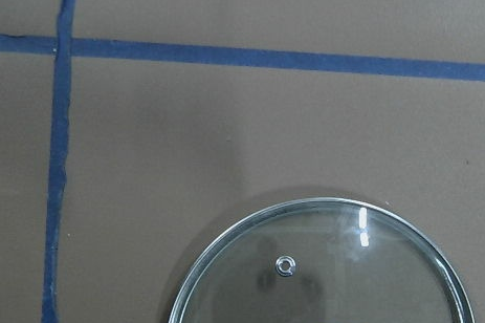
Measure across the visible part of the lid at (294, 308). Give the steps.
Actual span ~ 16.6 cm
Endpoints: (173, 308), (469, 308)
Apparent span = 469 - 173 = 296 px
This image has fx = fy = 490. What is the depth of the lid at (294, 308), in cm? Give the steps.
Depth = focal length * actual span / apparent span = 490 * 16.6 / 296 = 27.5 cm
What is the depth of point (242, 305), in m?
0.271
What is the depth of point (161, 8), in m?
0.269
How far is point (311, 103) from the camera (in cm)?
27.4
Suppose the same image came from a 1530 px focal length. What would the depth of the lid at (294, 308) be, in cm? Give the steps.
Depth = focal length * actual span / apparent span = 1530 * 16.6 / 296 = 85.8 cm
